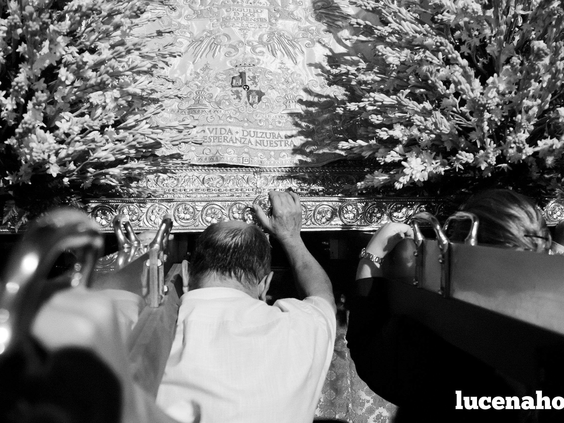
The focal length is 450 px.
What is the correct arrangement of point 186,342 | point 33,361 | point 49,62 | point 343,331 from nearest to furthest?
point 33,361
point 186,342
point 49,62
point 343,331

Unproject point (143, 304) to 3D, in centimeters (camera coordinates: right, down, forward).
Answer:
(-29, 20, 95)

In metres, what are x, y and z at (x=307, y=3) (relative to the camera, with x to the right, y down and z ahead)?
(0.09, -0.73, 1.60)

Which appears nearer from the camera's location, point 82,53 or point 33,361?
point 33,361

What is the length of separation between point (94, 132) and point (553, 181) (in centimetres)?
137

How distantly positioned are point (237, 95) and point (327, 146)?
0.34m

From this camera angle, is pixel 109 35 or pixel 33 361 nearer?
pixel 33 361

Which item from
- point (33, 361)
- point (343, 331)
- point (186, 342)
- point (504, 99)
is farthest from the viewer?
point (343, 331)

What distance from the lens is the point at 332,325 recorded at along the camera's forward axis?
1.14 metres

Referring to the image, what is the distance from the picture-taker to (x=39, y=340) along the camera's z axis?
1.12ft

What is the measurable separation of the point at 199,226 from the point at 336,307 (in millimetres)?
587

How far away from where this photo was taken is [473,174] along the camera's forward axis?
4.64ft

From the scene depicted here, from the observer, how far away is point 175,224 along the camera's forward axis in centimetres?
139

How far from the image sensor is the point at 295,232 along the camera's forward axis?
4.57 feet

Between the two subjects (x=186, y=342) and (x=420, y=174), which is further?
(x=420, y=174)

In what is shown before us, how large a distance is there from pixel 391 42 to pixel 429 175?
1.38 feet

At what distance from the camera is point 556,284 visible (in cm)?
77

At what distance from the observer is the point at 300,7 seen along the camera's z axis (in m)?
1.60

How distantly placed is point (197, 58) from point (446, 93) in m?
0.80

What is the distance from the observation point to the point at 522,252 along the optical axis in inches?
33.1

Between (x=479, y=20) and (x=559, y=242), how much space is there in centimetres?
78

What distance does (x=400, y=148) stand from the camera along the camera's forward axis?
1331 millimetres

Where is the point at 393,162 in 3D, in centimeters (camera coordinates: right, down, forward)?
(36, -16, 149)
